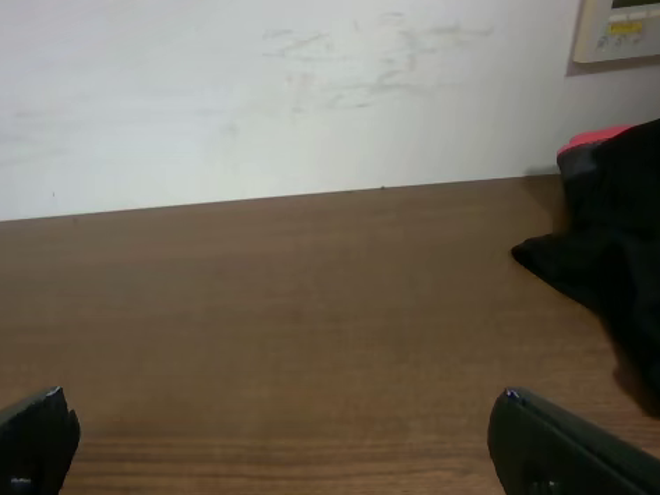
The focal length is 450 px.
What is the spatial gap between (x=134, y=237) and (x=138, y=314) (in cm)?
16.7

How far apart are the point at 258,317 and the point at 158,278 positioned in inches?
5.31

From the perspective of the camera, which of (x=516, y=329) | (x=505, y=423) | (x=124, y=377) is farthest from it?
(x=516, y=329)

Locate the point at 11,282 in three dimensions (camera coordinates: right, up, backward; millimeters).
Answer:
(-349, -39, -461)

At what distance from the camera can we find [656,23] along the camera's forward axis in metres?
0.544

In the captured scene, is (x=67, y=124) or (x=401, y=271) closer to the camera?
(x=401, y=271)

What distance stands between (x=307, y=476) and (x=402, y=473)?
2.15 inches

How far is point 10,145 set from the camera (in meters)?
0.558

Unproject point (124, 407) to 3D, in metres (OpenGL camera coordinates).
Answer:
(-0.147, -0.115, -0.309)

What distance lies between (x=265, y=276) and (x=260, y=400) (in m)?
0.159

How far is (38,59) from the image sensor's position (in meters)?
0.511

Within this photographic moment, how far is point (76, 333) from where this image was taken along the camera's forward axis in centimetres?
38.1

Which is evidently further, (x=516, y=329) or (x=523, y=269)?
(x=523, y=269)

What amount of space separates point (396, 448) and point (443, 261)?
0.222 m

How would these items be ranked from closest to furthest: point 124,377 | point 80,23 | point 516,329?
point 124,377
point 516,329
point 80,23

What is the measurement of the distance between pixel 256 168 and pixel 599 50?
16.91 inches

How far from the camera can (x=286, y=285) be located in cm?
43.6

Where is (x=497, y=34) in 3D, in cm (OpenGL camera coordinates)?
(19.3, 24.9, -54.6)

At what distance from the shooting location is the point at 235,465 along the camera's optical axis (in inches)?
10.62

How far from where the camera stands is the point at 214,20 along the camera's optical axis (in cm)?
51.0

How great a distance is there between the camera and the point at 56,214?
0.610m

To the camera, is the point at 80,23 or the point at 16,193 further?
the point at 16,193

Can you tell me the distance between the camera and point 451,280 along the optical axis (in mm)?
430
